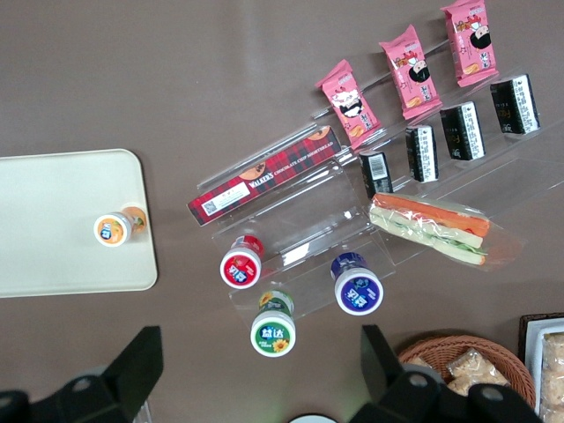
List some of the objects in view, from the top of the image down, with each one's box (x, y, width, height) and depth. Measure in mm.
pink snack packet: [442, 0, 56, 86], 483 mm
pink snack packet: [380, 25, 62, 95], 496 mm
clear plastic display stand: [198, 41, 366, 284], 612 mm
pink snack packet: [315, 60, 66, 89], 504 mm
black small box: [490, 74, 50, 60], 430 mm
black small box: [440, 101, 46, 59], 438 mm
black small box: [406, 125, 33, 57], 444 mm
red plaid snack box: [188, 126, 153, 100], 484 mm
white tray: [0, 149, 157, 148], 620 mm
black small box: [359, 151, 34, 48], 456 mm
wrapped sandwich: [370, 193, 152, 77], 366 mm
white tray: [524, 318, 40, 95], 635 mm
brown wicker basket: [398, 336, 138, 72], 632 mm
plastic wrapped bread: [447, 348, 62, 48], 620 mm

